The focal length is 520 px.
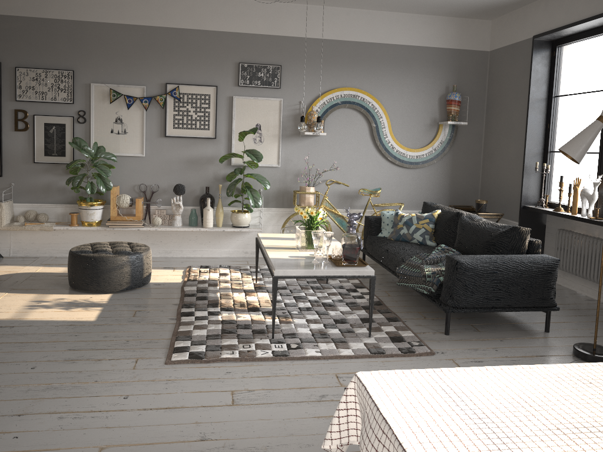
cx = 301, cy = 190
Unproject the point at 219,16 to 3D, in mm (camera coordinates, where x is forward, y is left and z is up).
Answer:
(5943, 937, 1988)

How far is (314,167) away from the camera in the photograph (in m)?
6.29

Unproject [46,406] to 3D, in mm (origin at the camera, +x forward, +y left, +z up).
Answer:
(2626, 1284, -1089)

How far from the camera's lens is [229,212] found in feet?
20.2

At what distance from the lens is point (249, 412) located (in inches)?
104

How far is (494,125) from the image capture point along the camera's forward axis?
637cm

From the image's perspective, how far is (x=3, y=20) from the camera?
5577 mm

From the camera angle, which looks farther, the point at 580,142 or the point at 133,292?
the point at 133,292

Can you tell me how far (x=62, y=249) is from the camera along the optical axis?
5.89 metres

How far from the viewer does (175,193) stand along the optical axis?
5.86 m

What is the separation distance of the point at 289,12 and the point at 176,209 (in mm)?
2625

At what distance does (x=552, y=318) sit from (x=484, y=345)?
102cm

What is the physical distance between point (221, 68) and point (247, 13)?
70cm

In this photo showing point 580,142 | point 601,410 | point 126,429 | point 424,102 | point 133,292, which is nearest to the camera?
point 601,410

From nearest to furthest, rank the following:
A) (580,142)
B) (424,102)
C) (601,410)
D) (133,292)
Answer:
(601,410)
(580,142)
(133,292)
(424,102)

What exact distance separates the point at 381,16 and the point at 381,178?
77.0 inches

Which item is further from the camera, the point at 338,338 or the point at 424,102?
the point at 424,102

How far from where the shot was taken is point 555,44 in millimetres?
5579

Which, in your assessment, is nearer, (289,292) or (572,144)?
(572,144)

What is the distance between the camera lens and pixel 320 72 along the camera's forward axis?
244 inches

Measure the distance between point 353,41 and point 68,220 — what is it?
390 centimetres

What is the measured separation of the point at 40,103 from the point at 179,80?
1.51 m

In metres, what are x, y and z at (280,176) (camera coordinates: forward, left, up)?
(6.23, 0.25, 0.16)
